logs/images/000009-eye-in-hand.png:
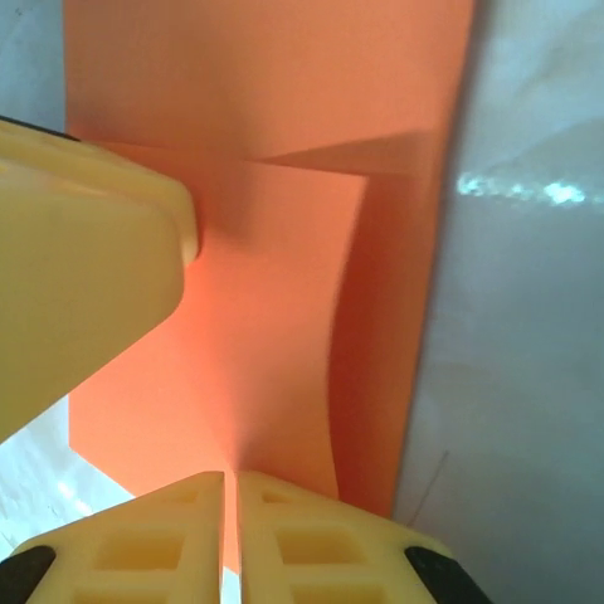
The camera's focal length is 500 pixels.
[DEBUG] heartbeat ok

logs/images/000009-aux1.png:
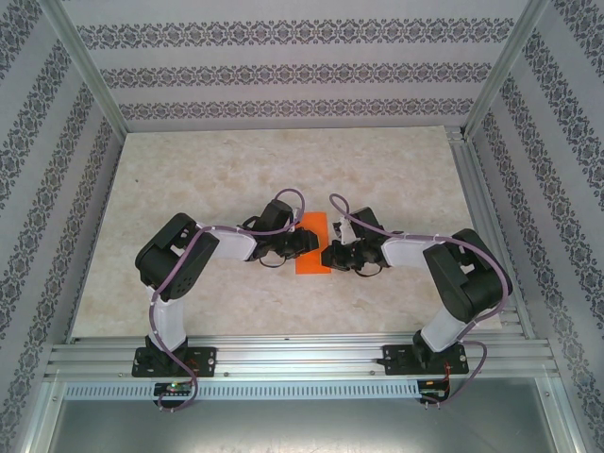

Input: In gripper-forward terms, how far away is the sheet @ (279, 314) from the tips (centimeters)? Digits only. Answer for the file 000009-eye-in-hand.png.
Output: 1.0
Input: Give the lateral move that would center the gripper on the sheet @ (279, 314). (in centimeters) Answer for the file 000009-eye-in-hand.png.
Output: right: 0.8
